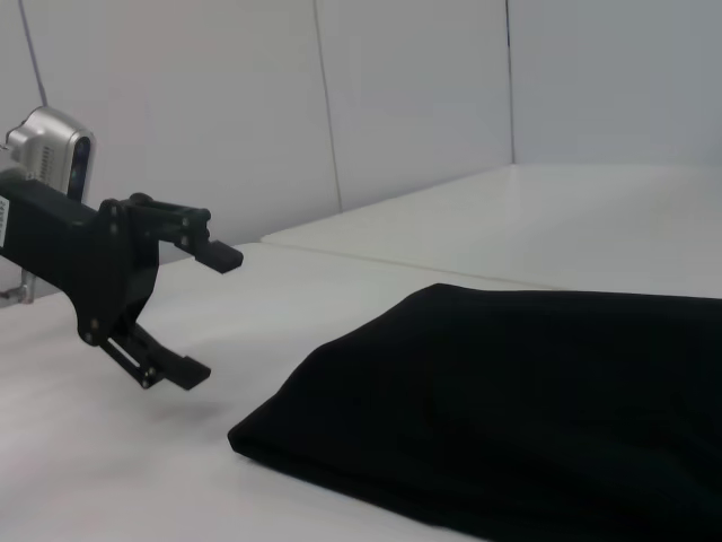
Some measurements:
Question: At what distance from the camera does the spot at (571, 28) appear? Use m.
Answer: 1.121 m

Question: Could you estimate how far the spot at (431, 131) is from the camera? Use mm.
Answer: 1164 mm

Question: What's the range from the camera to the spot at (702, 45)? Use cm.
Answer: 97.6 cm

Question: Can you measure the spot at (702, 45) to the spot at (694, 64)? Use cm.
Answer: 2.8 cm

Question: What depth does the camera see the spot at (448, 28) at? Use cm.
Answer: 114.5 cm

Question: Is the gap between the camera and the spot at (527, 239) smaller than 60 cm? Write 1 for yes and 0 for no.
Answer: 0

